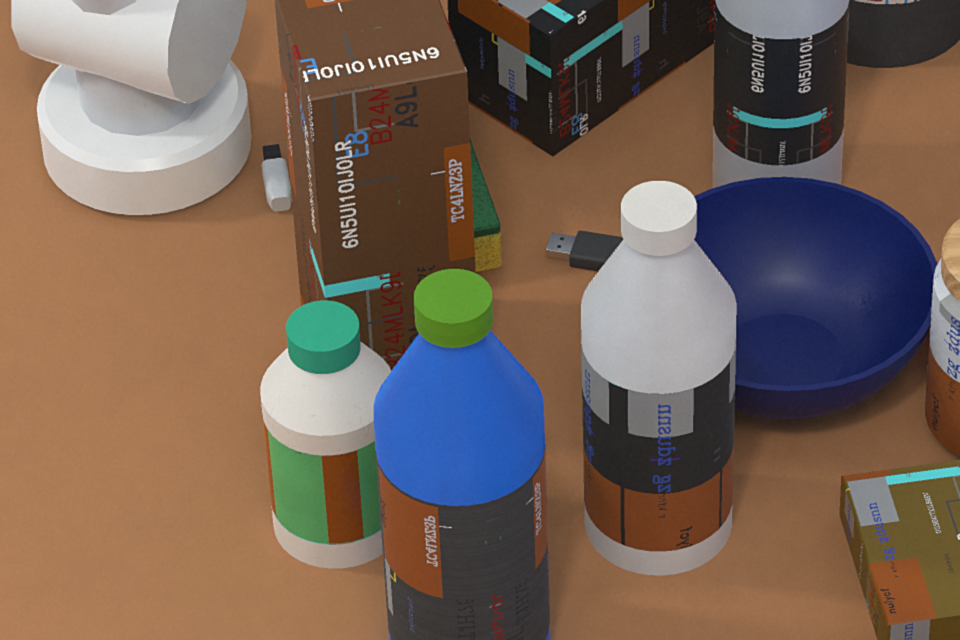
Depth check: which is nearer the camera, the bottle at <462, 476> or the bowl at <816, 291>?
The bottle, I think.

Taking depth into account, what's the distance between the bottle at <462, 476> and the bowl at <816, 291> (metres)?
Around 0.31 m, point to point.

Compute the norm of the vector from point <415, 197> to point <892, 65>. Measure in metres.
It comes to 0.34 m.

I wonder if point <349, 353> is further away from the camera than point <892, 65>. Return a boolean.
false

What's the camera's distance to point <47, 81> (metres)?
Roughly 1.85 m.

